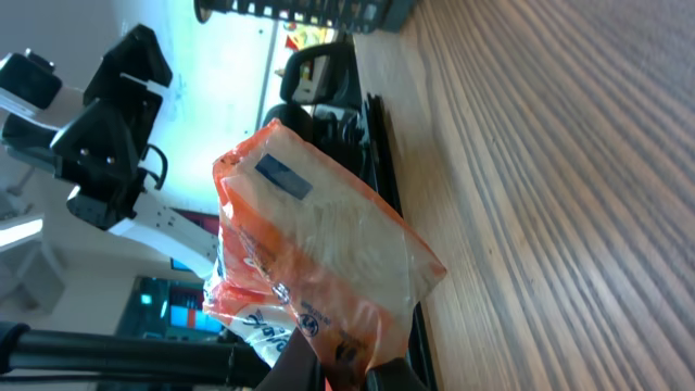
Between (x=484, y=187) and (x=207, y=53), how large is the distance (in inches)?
107.03

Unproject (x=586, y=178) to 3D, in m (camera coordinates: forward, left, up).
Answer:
(0.177, -0.123, 0.008)

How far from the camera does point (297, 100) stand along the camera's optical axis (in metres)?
2.047

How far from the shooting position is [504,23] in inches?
10.57

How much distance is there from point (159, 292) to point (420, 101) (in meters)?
4.326

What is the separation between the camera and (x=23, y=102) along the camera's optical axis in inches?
12.65

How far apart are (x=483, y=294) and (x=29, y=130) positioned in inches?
18.62

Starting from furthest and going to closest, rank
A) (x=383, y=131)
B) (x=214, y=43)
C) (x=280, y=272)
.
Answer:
(x=214, y=43) → (x=383, y=131) → (x=280, y=272)

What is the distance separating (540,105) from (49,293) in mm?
4791

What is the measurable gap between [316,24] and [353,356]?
50.9cm

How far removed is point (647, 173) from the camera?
15.0 centimetres

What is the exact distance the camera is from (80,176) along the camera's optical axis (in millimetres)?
429

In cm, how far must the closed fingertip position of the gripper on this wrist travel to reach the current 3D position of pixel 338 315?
3.3

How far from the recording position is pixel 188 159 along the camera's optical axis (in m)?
3.056

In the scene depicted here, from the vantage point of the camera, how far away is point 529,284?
199mm

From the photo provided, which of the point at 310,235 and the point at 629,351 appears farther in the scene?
the point at 629,351

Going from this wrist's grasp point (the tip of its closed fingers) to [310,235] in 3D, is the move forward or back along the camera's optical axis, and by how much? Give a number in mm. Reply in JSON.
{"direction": "back", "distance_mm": 26}

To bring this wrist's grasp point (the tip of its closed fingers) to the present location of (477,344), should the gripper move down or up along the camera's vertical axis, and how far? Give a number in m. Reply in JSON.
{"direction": "down", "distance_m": 0.065}

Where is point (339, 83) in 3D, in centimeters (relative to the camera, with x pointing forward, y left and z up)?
(195.6, 2.6, 61.9)

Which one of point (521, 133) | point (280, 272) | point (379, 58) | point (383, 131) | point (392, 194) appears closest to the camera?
point (280, 272)

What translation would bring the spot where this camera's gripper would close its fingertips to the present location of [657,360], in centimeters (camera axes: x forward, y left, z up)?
(4.0, -12.1, -2.9)

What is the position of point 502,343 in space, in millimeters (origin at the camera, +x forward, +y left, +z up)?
(211, -95, -90)

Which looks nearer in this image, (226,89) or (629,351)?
(629,351)

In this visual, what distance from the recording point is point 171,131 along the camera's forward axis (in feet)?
9.566

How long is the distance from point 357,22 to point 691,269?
0.466 meters

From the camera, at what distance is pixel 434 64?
37.4 centimetres
